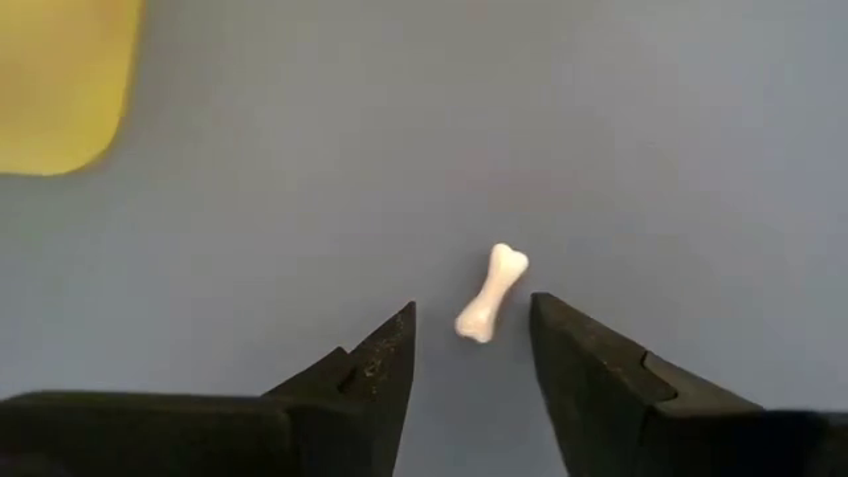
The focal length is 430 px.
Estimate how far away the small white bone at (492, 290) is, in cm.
10.9
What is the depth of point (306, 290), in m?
0.114
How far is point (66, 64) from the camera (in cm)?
10.3
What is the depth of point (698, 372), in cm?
10.6
